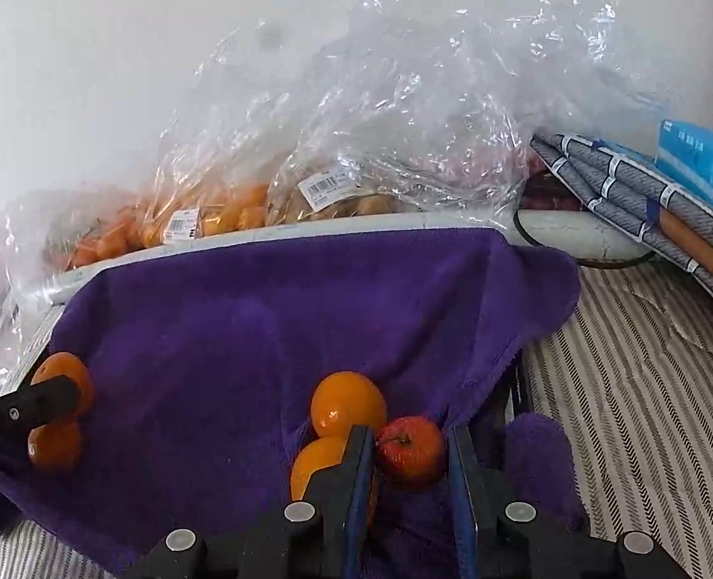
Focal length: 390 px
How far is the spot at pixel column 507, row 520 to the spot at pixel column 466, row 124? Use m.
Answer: Around 0.252 metres.
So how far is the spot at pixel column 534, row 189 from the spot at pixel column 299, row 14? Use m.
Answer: Around 0.280 metres.
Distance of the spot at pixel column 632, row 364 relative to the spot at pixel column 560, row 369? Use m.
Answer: Around 0.042 metres.
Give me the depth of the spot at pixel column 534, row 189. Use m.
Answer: Around 0.263 metres.
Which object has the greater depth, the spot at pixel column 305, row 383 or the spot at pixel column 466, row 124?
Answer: The spot at pixel column 466, row 124.
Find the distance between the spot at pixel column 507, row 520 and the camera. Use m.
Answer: Around 0.065 metres.
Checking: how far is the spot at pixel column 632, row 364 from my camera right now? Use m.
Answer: Around 0.164 metres.
